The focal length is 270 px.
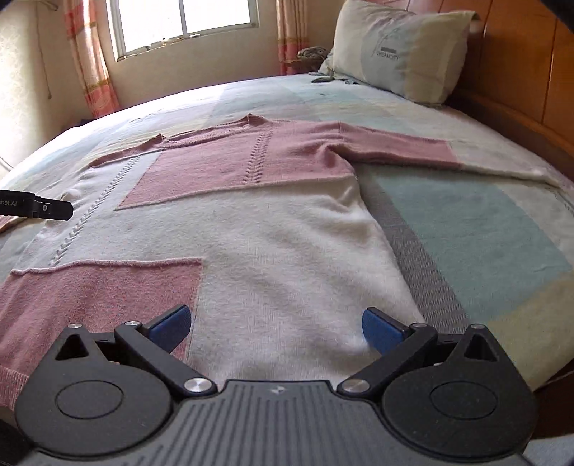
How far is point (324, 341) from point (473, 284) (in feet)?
0.424

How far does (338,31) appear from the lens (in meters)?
0.839

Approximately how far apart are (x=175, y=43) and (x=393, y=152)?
2.558 meters

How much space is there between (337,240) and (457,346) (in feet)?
0.498

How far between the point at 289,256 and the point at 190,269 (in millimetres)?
79

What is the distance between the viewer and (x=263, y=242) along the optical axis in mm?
220

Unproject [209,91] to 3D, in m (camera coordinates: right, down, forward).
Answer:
(-0.310, -0.707, 1.048)

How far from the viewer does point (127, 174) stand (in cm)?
38.3

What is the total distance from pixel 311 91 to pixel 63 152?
2.856 ft

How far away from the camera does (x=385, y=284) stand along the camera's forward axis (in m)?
0.173

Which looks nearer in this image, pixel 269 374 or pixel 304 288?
pixel 269 374

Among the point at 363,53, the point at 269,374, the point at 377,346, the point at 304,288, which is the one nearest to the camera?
the point at 377,346

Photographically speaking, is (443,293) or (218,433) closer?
(218,433)

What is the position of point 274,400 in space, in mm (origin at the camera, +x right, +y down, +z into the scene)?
(-1, 34, 53)

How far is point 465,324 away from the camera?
14.5 centimetres

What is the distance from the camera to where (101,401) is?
0.043m

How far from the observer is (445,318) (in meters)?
0.152

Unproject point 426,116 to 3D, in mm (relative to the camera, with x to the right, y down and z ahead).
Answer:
(356, -313, 514)

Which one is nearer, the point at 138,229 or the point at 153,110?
the point at 138,229

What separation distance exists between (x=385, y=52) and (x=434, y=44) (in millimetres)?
184

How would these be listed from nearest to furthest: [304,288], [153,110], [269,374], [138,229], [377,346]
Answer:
[377,346]
[269,374]
[304,288]
[138,229]
[153,110]

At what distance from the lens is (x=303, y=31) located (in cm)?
179.4

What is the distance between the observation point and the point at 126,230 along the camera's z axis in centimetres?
25.6
